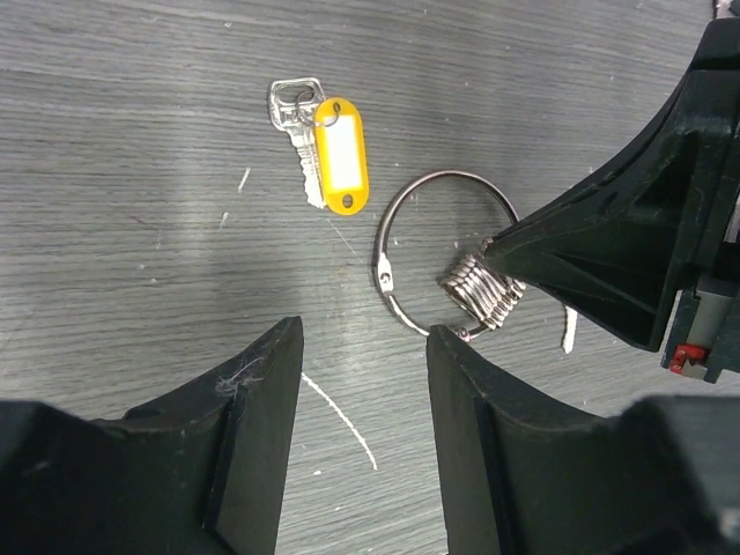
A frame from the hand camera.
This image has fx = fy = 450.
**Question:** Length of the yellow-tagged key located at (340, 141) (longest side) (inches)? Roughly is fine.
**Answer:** The real-world length of the yellow-tagged key located at (340, 141) comes to approximately 2 in.

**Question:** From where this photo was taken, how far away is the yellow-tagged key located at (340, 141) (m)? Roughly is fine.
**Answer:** The depth of the yellow-tagged key located at (340, 141) is 0.19 m.

